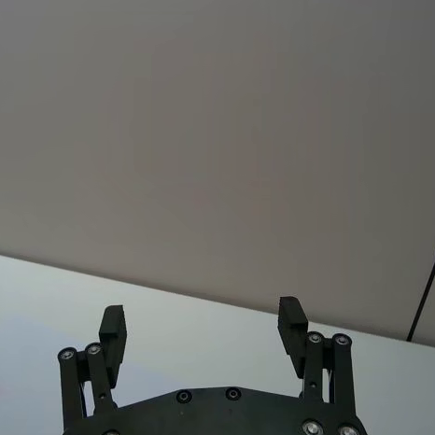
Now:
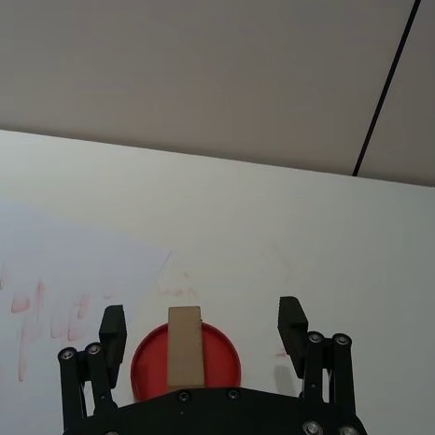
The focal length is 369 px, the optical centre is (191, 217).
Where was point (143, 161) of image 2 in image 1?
[213, 316]
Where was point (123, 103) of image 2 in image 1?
[199, 263]
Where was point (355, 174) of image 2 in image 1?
[409, 339]
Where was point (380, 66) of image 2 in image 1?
[428, 255]
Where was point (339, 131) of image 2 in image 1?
[393, 302]
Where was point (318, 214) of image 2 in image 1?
[380, 383]
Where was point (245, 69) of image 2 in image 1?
[309, 248]
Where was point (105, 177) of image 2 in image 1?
[180, 331]
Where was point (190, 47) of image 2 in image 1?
[263, 228]
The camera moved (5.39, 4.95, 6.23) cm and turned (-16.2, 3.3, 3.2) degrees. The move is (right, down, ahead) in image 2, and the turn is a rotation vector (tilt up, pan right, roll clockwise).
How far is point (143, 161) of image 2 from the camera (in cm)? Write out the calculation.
Match in image 1: (213, 316)
Lens distortion: small
Without the rotation = (213, 316) rotated by (16.2, -3.3, -3.2) degrees = (194, 209)
Parallax in x = 194 − 143 = 51 px
Pixels from centre = 194 − 191 = 3 px
Depth = (focal length × move right − pixels from centre × move ahead) ÷ parallax = (369 × 5.39 − 3 × 6.23) ÷ 51 = (1988.91 − 18.69) ÷ 51 = 1970.22 ÷ 51 = 38.6 cm
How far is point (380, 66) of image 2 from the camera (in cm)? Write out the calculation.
Match in image 1: (428, 255)
Lens distortion: small
Without the rotation = (428, 255) rotated by (16.2, -3.3, -3.2) degrees = (401, 138)
Parallax in y = 138 − 66 = 72 px
Pixels from centre = 138 − 217 = -79 px
Depth = (focal length × move down − pixels from centre × move ahead) ÷ parallax = (369 × 4.95 − (-79) × 6.23) ÷ 72 = (1826.55 − (-492.17)) ÷ 72 = 2318.72 ÷ 72 = 32.2 cm
